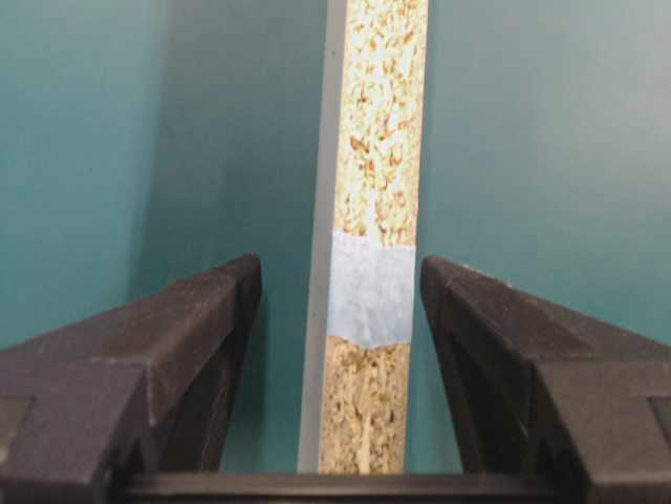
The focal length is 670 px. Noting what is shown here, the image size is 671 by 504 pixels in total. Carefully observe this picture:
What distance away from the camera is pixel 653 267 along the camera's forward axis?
0.139 metres

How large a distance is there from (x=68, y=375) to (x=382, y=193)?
42 mm

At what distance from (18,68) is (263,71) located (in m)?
0.048

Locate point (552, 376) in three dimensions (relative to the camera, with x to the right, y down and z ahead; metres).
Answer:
(0.025, 0.014, 0.073)

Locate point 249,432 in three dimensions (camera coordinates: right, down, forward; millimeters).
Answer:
(-14, 36, 131)

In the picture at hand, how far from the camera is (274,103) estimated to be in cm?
13.4

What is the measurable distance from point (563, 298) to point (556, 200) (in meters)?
0.021

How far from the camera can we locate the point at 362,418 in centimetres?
8.1

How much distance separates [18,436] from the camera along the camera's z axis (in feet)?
0.206

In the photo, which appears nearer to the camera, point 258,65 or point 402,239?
point 402,239

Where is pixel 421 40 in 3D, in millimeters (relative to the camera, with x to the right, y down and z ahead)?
(13, -27, 87)

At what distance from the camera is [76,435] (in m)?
0.064

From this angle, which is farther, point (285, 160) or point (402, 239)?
point (285, 160)

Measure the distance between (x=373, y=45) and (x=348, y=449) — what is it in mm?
51

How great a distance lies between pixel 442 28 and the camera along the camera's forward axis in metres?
0.137

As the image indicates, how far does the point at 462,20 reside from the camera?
0.138 m

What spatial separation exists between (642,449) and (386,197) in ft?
0.131

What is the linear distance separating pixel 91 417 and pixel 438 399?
0.079m

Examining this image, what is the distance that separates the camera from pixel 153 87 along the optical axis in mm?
132

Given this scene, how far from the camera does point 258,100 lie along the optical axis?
13.4 centimetres

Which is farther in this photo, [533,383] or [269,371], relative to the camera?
[269,371]
